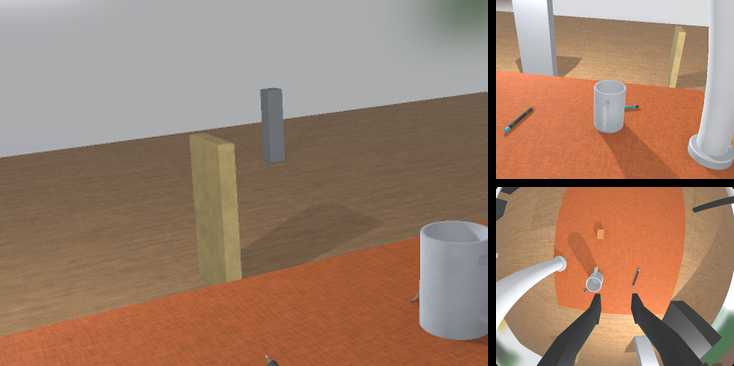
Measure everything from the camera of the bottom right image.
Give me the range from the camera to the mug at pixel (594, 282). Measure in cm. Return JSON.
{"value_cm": 49.6}
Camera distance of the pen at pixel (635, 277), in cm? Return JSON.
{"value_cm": 49.4}
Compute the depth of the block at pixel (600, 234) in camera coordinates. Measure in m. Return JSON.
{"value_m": 0.409}
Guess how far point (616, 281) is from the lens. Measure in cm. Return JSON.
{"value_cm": 50.5}
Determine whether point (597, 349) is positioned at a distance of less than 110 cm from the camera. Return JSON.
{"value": false}
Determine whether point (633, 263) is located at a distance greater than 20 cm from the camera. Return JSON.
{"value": true}
